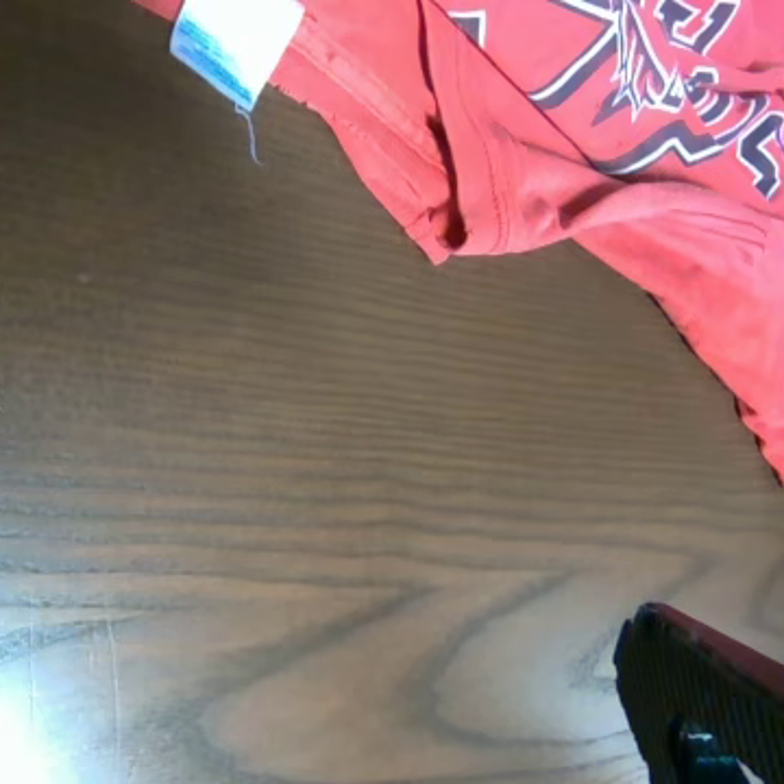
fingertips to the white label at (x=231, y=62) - 0.184 m
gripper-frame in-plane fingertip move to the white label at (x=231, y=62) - left by 0.017 m, then up by 0.068 m
